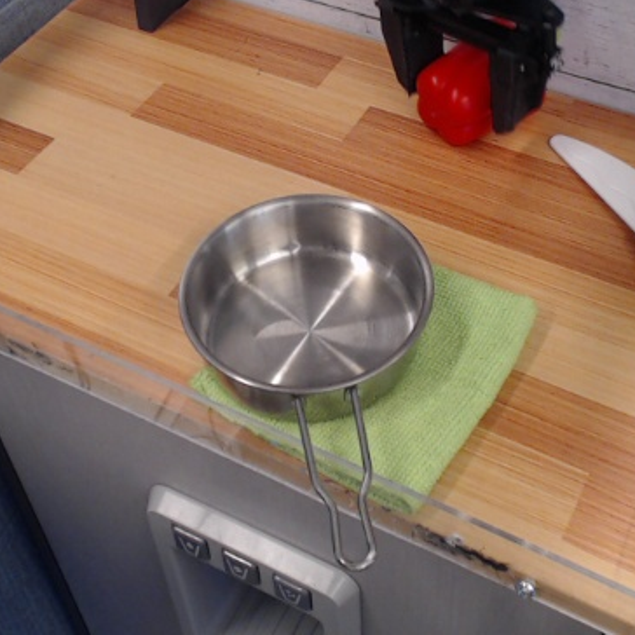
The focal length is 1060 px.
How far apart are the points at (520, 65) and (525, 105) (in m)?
0.04
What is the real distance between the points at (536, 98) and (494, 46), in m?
0.04
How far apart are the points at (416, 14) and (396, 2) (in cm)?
1.1
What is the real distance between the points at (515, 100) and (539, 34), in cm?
3.3
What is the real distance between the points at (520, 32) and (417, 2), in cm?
5.9
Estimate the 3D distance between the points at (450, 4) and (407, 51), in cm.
5.1
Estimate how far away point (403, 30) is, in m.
0.49
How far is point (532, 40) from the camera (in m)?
0.45
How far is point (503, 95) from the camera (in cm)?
46.9
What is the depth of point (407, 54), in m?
0.51
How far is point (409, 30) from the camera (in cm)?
49.7
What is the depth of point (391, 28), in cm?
49.6
